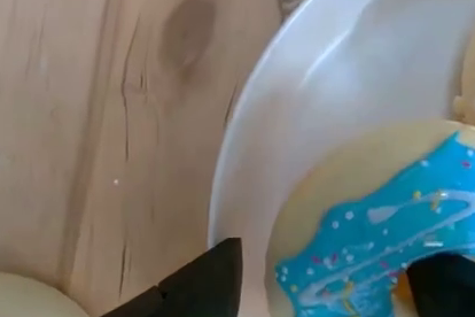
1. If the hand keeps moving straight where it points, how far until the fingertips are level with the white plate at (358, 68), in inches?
1.5
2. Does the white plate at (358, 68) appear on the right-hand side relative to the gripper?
yes
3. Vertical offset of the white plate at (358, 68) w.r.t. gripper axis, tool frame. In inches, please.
up by 1.9
